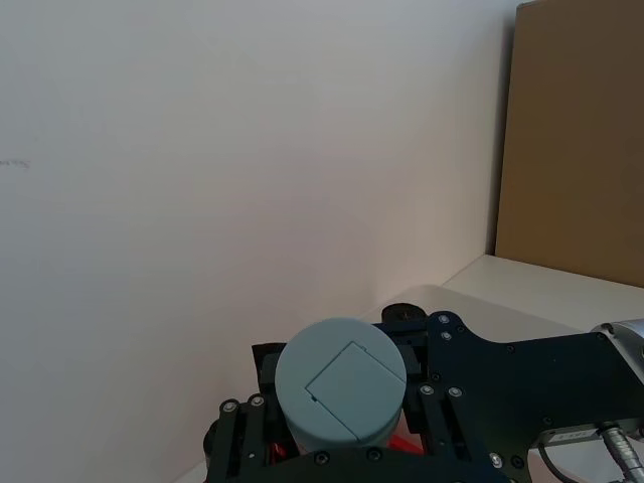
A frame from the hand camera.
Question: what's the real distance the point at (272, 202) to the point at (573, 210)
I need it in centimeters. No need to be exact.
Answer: 65 cm

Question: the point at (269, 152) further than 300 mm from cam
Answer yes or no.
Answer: Yes

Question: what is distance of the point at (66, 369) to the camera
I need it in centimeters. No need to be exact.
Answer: 33 cm

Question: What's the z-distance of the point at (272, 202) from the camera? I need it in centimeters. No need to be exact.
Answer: 45 cm

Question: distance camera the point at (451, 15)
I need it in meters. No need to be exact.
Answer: 0.63 m

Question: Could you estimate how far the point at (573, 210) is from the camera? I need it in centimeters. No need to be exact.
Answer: 78 cm

